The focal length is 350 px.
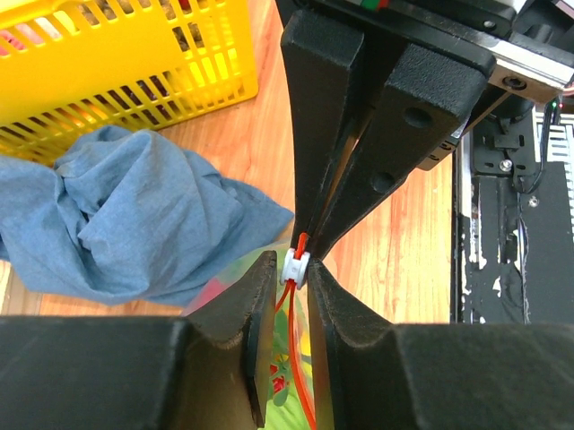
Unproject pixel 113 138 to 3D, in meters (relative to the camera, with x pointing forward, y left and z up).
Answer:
(0.407, 0.210, 0.093)

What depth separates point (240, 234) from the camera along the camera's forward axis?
407mm

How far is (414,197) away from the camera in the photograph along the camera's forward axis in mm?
416

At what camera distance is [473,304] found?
0.375 m

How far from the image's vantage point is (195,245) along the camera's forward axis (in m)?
0.363

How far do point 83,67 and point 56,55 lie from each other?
0.025 metres

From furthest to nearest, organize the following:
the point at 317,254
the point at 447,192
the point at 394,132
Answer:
the point at 447,192 > the point at 317,254 > the point at 394,132

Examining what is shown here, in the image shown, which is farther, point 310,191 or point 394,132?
point 310,191

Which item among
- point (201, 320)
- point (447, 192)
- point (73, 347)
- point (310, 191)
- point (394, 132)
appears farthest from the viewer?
point (447, 192)

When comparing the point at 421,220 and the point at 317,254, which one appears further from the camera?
the point at 421,220

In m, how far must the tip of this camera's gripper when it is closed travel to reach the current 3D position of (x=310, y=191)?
0.032

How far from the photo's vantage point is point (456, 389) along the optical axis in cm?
3.1

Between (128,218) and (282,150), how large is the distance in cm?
21.7

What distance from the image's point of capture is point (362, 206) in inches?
5.13

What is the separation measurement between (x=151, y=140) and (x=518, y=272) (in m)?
0.402

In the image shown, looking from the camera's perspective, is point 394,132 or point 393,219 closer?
point 394,132

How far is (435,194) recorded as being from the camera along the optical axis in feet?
1.361

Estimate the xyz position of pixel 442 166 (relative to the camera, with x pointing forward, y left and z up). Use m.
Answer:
(0.424, -0.183, 0.063)

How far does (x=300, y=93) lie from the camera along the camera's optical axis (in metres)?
0.105

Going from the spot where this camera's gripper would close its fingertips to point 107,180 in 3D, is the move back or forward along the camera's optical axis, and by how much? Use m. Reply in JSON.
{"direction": "forward", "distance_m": 0.171}

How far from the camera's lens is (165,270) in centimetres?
34.1

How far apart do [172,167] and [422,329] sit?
0.352 meters

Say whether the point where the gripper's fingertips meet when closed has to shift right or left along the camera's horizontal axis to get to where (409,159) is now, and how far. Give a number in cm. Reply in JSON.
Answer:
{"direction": "right", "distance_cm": 3.6}

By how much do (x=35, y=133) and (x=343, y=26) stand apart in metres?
0.441

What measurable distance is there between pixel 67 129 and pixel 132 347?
0.466 m

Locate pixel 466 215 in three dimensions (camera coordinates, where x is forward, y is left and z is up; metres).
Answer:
(0.404, -0.202, 0.003)

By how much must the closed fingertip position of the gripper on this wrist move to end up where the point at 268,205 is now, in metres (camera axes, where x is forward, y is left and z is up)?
(0.265, 0.028, 0.033)
